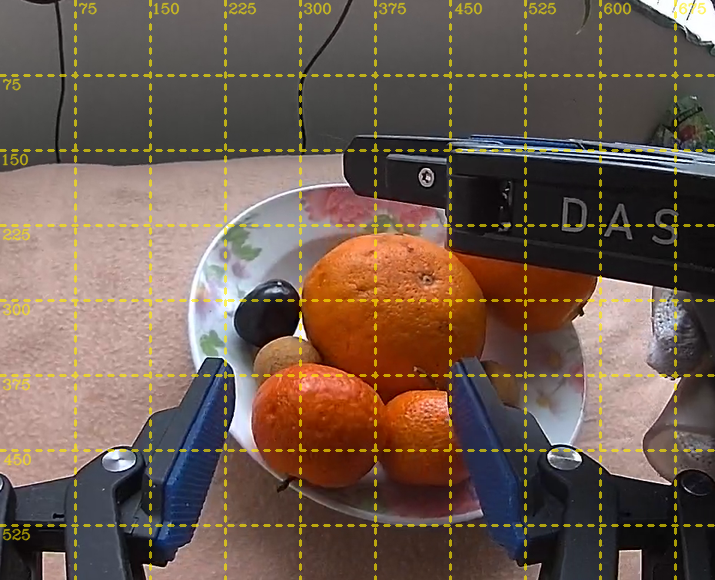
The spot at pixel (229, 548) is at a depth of 144 millimeters.
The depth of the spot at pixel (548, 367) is 207 millimeters.
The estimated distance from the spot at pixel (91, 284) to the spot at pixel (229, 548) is 139 millimeters.
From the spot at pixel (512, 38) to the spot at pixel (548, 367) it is 426 millimeters.
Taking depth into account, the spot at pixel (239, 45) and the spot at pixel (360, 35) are 117 millimeters apart.
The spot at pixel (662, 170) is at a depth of 61 millimeters.
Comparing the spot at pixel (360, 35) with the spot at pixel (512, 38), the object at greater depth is the spot at pixel (512, 38).
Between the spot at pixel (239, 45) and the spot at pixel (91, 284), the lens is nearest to the spot at pixel (91, 284).
